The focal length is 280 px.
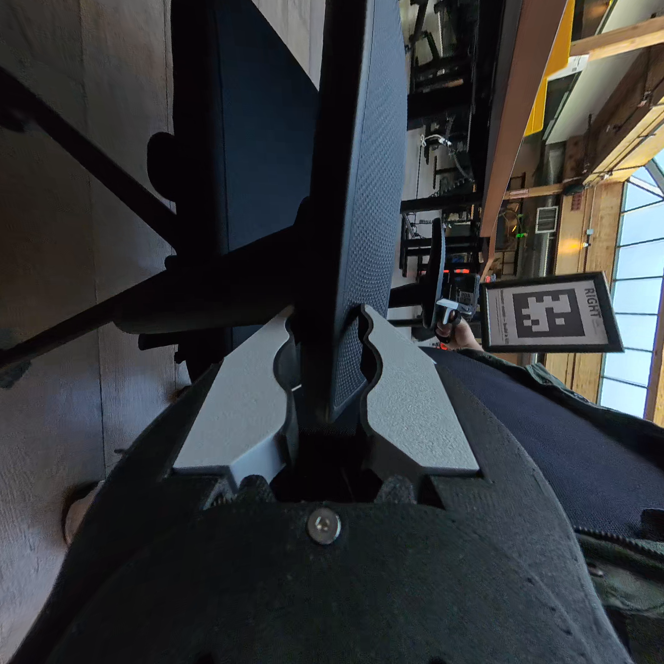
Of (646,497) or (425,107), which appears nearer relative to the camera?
(646,497)

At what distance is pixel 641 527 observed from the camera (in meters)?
0.289

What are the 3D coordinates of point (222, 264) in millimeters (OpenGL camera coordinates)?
(-63, 40, -162)

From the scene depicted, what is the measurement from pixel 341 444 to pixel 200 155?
335 mm

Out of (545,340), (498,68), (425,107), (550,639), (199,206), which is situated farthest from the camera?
(425,107)

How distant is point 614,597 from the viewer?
0.698ft

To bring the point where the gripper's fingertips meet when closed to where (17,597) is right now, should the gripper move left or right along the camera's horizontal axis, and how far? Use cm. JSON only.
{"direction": "left", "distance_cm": 55.5}

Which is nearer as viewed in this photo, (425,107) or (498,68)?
(498,68)

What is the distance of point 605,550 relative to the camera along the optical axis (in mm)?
249

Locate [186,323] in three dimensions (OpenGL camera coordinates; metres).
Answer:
(-0.099, 0.006, -0.191)

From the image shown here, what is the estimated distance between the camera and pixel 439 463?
0.064 metres

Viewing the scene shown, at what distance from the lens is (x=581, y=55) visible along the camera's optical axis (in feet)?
11.449

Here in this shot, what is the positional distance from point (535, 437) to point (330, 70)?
486 mm

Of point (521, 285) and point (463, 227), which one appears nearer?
point (521, 285)

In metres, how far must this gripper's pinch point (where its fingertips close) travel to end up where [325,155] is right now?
0.074

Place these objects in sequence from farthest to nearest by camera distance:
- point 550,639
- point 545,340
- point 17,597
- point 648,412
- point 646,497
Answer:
point 648,412
point 545,340
point 17,597
point 646,497
point 550,639

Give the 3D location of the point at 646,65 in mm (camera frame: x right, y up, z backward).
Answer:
(5410, 4589, -4792)

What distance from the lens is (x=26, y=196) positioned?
0.467 meters

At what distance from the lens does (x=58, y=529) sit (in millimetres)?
540

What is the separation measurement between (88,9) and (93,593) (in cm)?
90.3

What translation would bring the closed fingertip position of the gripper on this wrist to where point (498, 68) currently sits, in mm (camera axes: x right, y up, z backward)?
(250, 379, -264)

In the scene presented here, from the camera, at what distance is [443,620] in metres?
0.040

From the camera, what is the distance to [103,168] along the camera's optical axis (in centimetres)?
32.3

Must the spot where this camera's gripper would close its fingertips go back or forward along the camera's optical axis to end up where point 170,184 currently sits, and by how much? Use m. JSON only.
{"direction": "forward", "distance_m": 0.120}

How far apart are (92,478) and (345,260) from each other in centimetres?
77.3

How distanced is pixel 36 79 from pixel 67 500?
2.495 feet

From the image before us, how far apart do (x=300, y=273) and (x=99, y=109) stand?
2.440 ft
